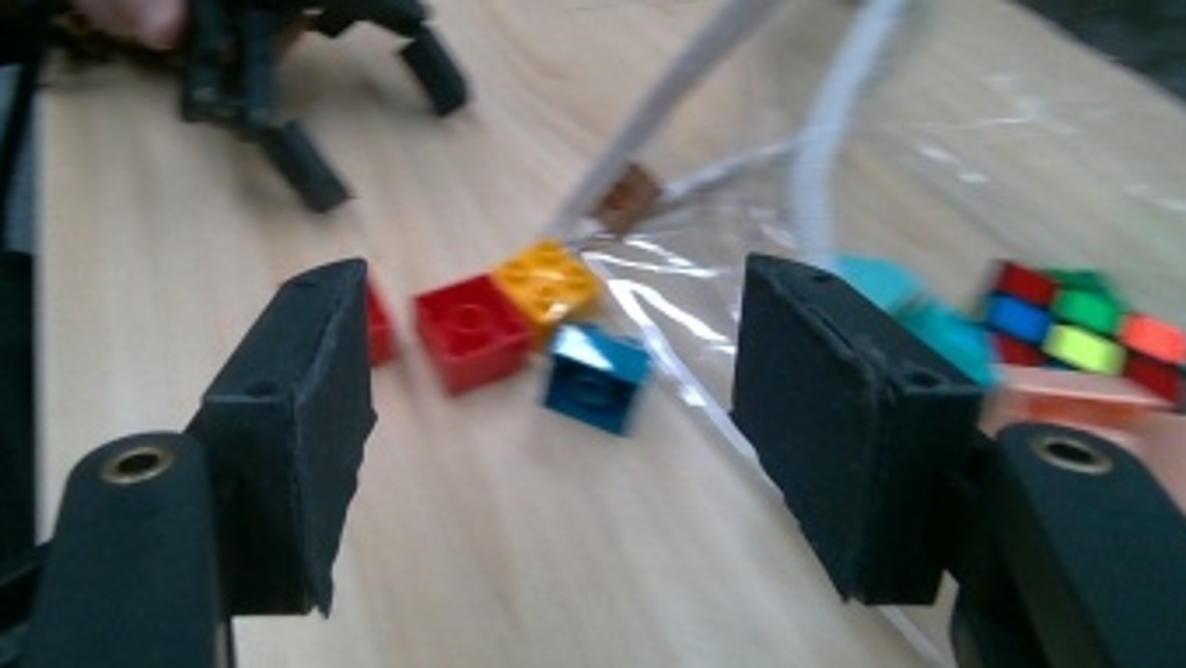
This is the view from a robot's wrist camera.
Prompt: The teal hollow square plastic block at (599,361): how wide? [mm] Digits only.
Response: 29

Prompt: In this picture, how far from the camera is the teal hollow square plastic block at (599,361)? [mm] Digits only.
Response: 240

